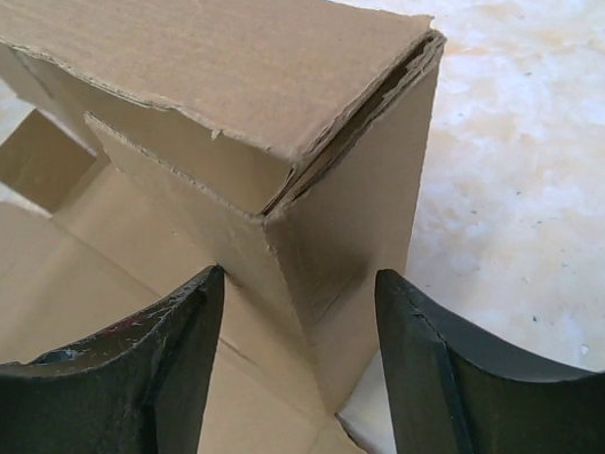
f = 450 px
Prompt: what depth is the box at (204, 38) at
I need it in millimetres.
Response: 112

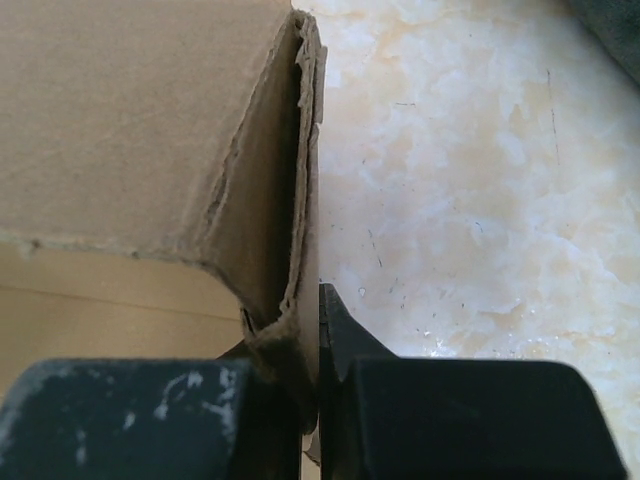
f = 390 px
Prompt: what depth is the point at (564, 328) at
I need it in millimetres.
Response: 227

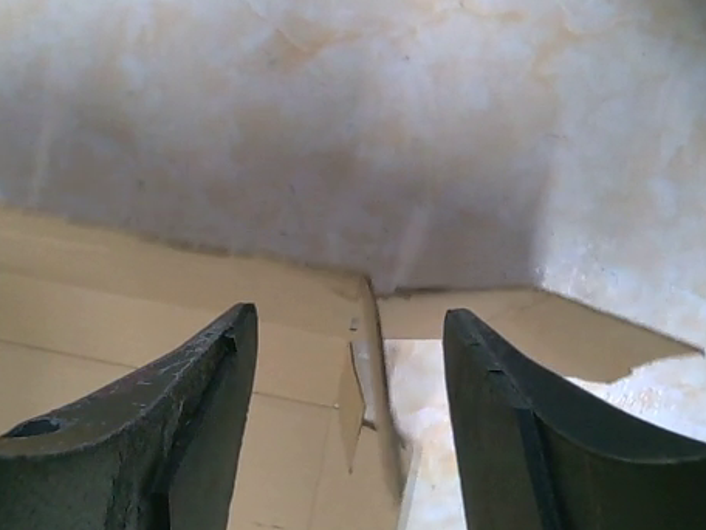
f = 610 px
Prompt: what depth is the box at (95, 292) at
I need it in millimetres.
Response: 418

